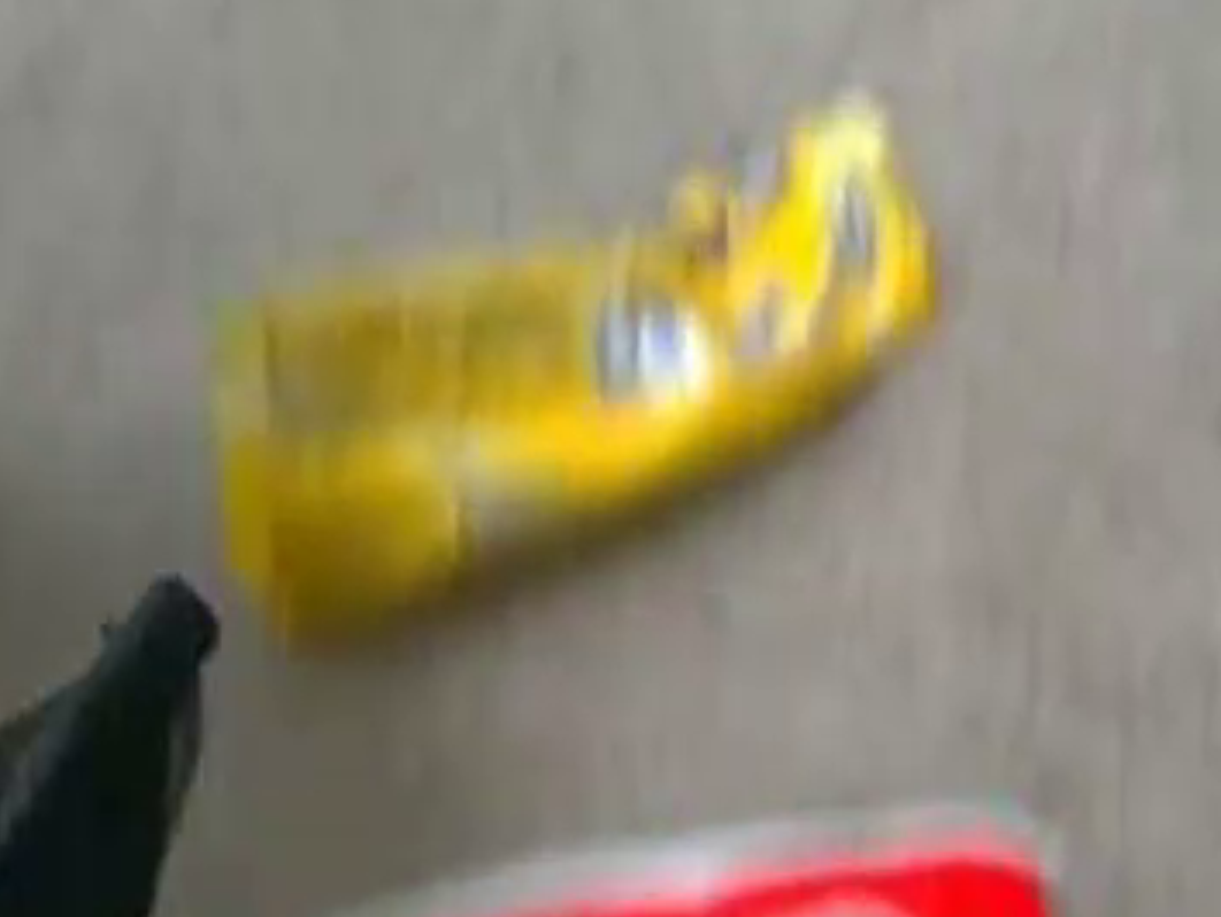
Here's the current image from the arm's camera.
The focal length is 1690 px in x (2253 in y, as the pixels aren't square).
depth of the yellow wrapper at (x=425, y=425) I'd say 35.9 cm.
